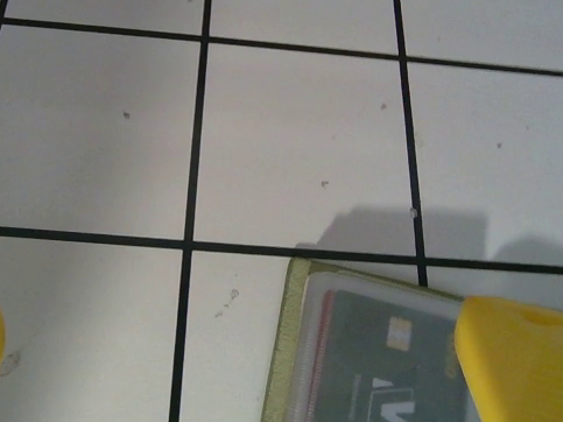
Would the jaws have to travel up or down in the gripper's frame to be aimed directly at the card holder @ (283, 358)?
down
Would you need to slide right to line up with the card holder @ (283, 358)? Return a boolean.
true
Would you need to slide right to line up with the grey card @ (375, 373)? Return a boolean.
true
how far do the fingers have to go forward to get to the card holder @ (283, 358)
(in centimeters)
5.5 centimeters
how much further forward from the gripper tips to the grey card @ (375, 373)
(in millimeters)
52 millimeters
